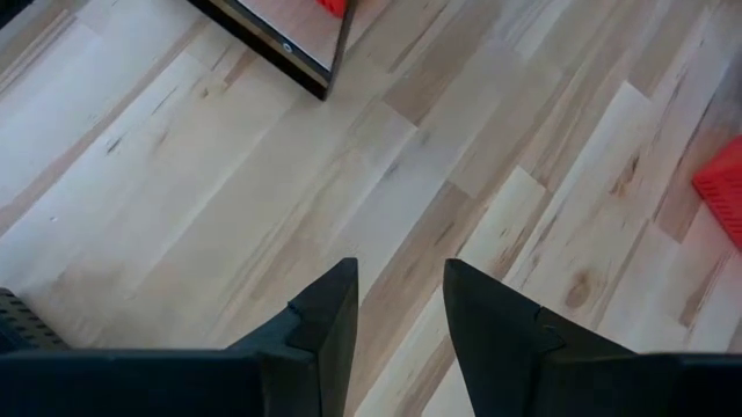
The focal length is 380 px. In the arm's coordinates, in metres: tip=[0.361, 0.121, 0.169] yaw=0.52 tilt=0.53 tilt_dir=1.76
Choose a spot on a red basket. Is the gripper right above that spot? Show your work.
Red basket: pixel (717, 180)
Where the gripper would land: (343, 272)
Offset right in the picture ≈ 0.339 m
Offset up in the picture ≈ 0.080 m
Picture right, in the arm's axes = (cos(yaw), sin(yaw)) = (cos(0.52), sin(0.52)) = (0.868, 0.497)
Picture up, in the arm's axes = (-sin(yaw), cos(yaw)) = (-0.497, 0.868)
Move = offset right × picture right + offset up × picture up = 0.339 × (0.868, 0.497) + 0.080 × (-0.497, 0.868) = (0.254, 0.238) m
New position = tip + move = (0.361, 0.121) + (0.254, 0.238) = (0.615, 0.359) m
Length of the move = √(0.254² + 0.238²) = 0.348 m
Lined up (within 0.02 m)? 0.348 ≥ 0.02, so no
